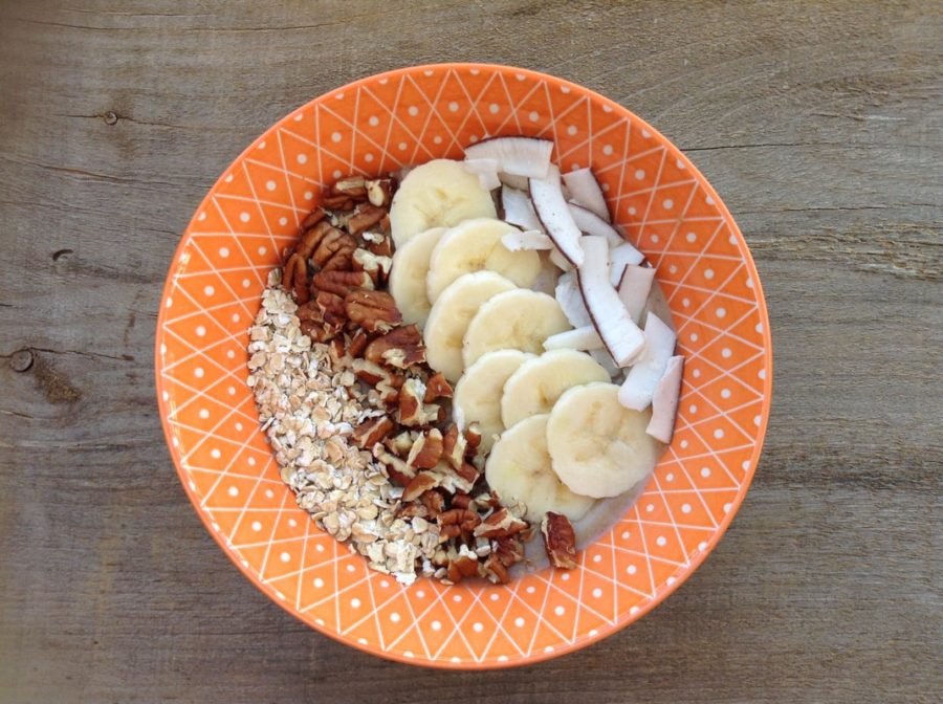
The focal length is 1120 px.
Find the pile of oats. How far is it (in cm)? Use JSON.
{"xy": [324, 446], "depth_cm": 29.6}
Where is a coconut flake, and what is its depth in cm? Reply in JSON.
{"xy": [607, 303], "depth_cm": 29.4}
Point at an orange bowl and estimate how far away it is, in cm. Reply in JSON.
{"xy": [411, 139], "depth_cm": 30.1}
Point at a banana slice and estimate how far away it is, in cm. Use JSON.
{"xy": [598, 442], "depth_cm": 29.5}
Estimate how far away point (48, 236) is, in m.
0.32
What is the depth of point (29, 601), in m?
0.31
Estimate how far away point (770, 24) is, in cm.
31.1
